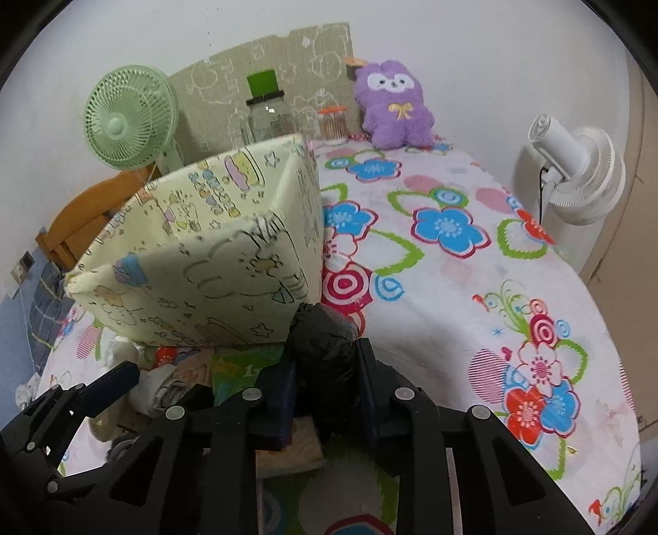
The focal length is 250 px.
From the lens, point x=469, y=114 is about 446 millimeters away.
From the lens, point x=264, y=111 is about 356 millimeters away.
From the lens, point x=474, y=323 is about 153 millimeters away.
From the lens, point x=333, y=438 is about 122 millimeters away.
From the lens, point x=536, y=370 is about 117 millimeters away.
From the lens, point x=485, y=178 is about 289 millimeters away.
